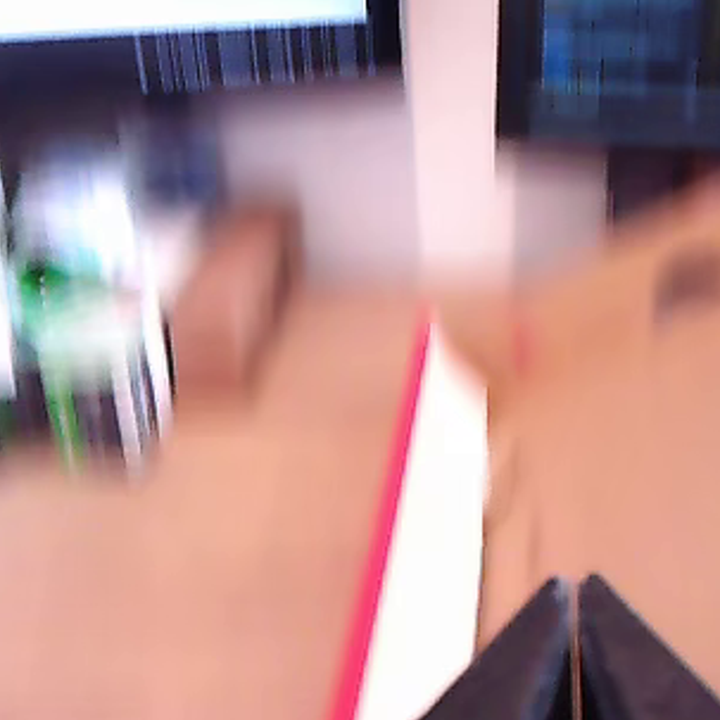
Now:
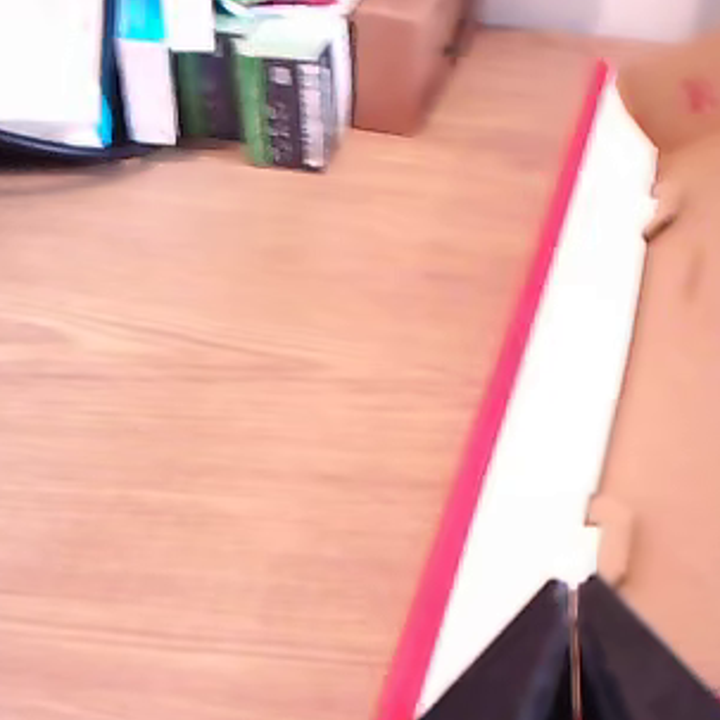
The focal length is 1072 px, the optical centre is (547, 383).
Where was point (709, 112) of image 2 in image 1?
[534, 369]
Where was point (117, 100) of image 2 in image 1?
out of view
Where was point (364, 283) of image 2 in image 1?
[198, 606]
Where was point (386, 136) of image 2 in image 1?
[213, 424]
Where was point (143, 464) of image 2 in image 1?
out of view
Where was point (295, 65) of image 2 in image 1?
[106, 379]
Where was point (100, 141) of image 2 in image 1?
out of view
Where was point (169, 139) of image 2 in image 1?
out of view
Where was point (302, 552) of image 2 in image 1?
out of view
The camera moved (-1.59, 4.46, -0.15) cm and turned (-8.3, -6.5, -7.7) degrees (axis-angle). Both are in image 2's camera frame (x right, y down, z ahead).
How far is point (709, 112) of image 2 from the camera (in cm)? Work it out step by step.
Same point in image 1: (534, 369)
Lens distortion: small
With the camera's turn undone = (534, 369) rotated by (8.3, 6.5, 7.7) degrees = (669, 219)
Parallax in y = 219 - 112 = 107 px
Pixels from centre = 219 - 383 = -164 px
Depth = (focal length * move down - pixels from centre * move ahead) / parallax = (1072 * 4.46 - (-164) * (-0.15)) / 107 = (4781.12 - 24.6) / 107 = 4756.52 / 107 = 44.5 cm
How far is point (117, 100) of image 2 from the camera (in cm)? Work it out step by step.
Same point in image 1: out of view, so can't triangulate
Estimated depth: about 43.9 cm
